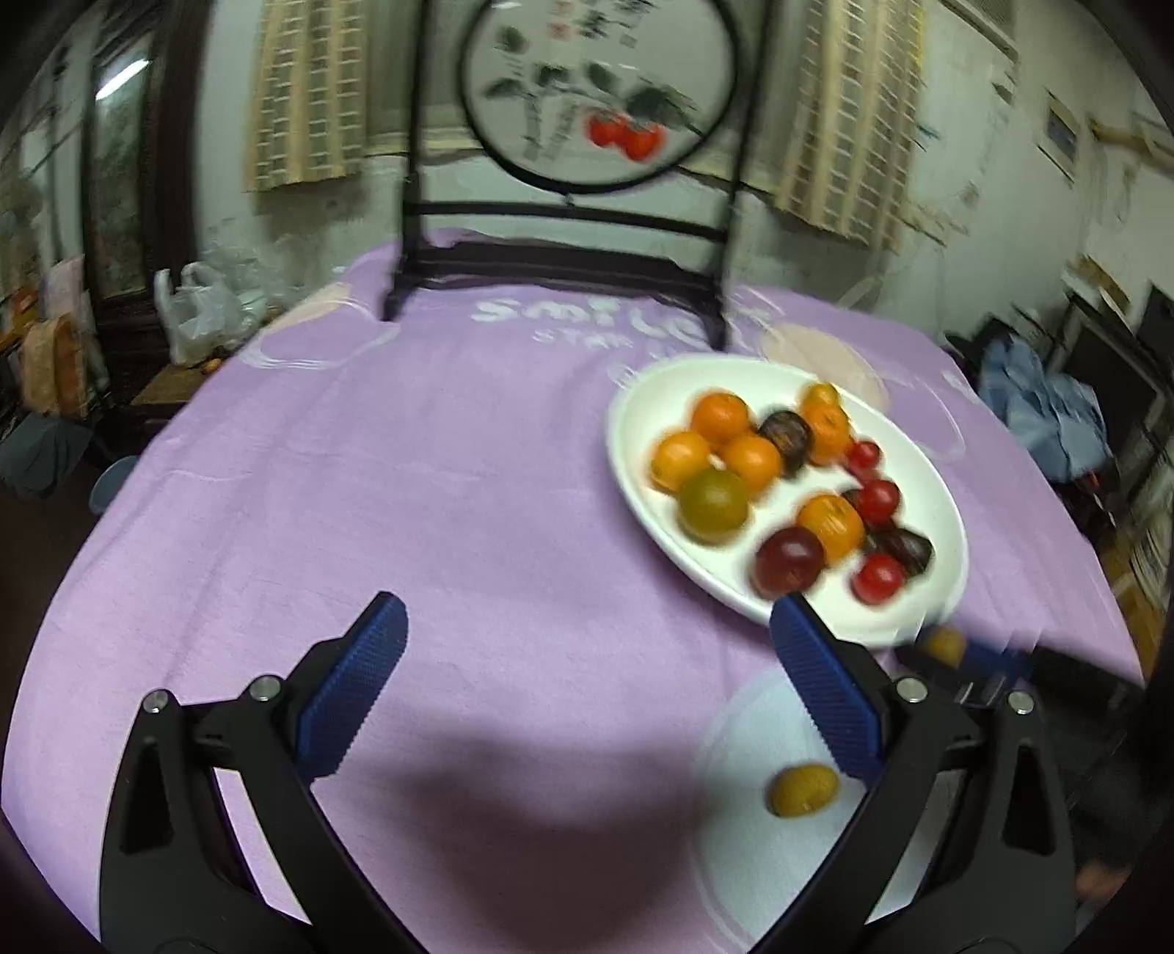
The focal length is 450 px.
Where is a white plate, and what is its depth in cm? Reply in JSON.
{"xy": [658, 402], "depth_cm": 30.5}
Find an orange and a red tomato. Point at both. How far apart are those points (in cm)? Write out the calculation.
Orange: at (682, 455), depth ≈ 24.4 cm
Red tomato: at (878, 581), depth ≈ 19.9 cm
Offset in the image plane ≈ 12.3 cm
Depth offset = 24.4 - 19.9 = 4.5 cm
Distance = √(offset in the image plane² + depth offset²) = √(12.3² + 4.5²) = 13.1 cm
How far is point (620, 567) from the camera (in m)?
0.224
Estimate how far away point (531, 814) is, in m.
0.131
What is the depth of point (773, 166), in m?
0.854
